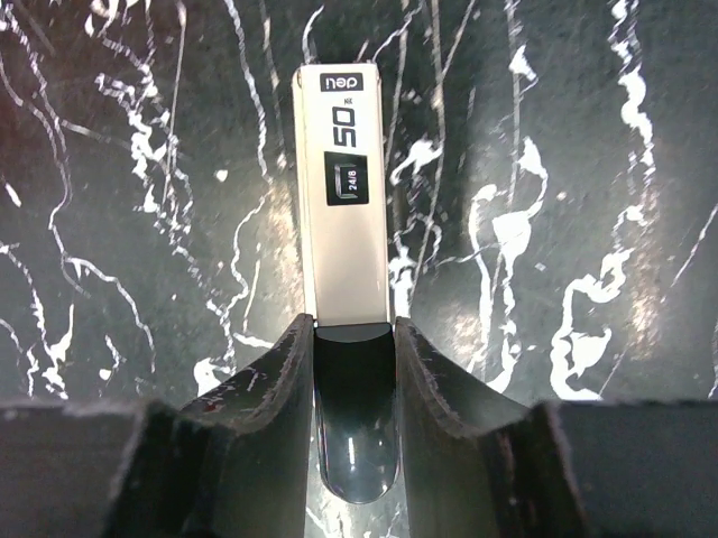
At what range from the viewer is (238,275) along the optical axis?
0.197m

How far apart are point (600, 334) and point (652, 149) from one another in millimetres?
76

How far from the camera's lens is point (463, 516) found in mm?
63

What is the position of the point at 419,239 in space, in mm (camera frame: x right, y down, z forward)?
(23, -14, 181)

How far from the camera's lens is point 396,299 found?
0.191 meters

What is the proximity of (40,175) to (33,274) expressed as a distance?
0.164 ft

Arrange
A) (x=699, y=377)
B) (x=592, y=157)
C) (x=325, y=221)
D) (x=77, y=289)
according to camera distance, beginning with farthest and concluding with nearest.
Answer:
(x=77, y=289), (x=699, y=377), (x=592, y=157), (x=325, y=221)

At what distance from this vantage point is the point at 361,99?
0.137 m

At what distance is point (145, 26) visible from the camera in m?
0.169

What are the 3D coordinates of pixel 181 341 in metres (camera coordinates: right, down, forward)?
(-0.088, 0.033, 0.212)

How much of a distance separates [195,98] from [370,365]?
0.126 meters

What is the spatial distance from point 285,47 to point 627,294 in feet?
0.546

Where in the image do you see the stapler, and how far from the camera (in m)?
(342, 191), 0.141 m

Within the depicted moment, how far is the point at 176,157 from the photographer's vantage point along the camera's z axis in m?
0.184

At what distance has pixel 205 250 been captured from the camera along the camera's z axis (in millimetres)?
195

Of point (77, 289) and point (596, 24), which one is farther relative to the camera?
point (77, 289)

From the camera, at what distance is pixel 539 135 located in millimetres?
163

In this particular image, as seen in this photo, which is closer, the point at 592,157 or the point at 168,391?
the point at 592,157
